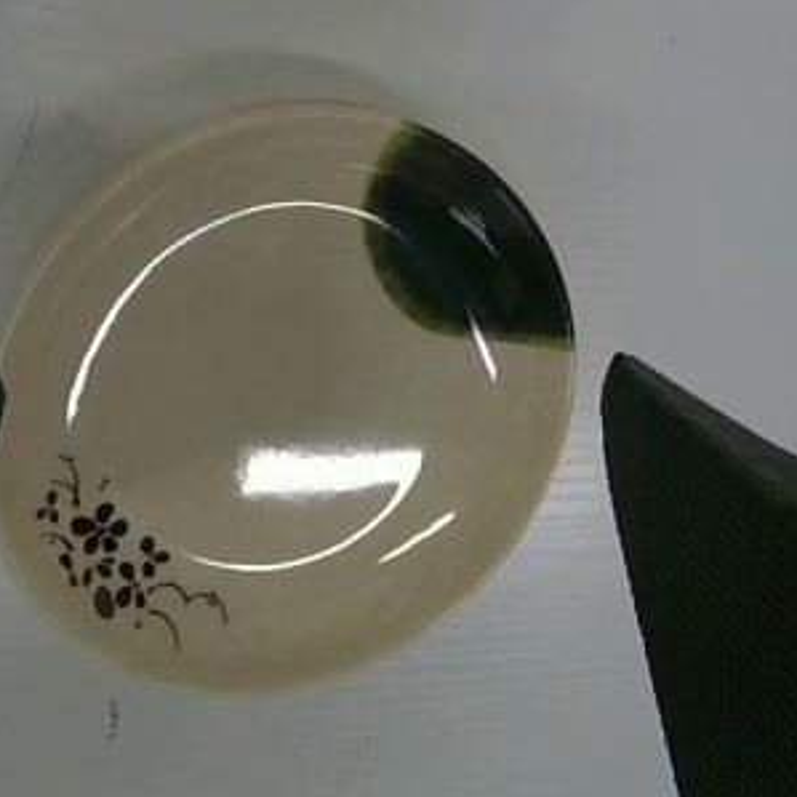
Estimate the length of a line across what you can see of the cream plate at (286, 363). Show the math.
Physical size: about 15.3 cm
Edges: (260, 688), (308, 104)
Size in pixels = sqrt((308 - 260)^2 + (688 - 104)^2) = 586 px
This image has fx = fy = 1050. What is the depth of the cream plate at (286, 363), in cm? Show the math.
Depth = focal length * physical size / size in pixels = 1050 * 15.3 / 586 = 27.4 cm
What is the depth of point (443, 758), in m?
0.316
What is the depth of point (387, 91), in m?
0.256
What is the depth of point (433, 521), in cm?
28.5
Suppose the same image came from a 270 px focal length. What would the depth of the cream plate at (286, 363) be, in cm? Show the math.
Depth = focal length * physical size / size in pixels = 270 * 15.3 / 586 = 7.0 cm
